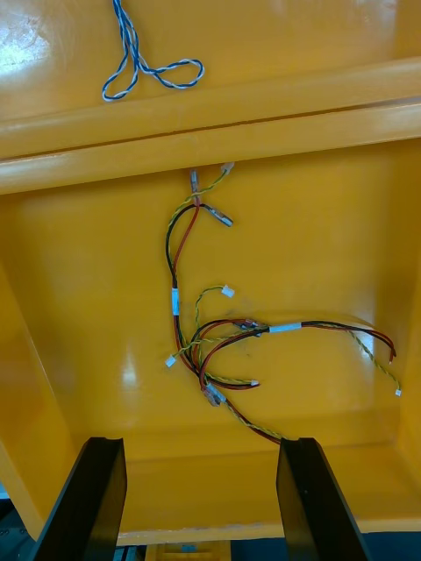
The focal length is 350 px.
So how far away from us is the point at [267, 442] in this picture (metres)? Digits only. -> 0.315
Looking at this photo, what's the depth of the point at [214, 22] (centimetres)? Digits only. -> 18.5
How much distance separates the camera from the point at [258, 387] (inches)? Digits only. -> 11.4
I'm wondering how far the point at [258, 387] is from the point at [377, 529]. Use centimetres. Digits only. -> 13.7
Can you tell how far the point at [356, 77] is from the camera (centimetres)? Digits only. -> 14.1
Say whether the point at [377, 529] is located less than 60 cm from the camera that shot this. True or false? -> true
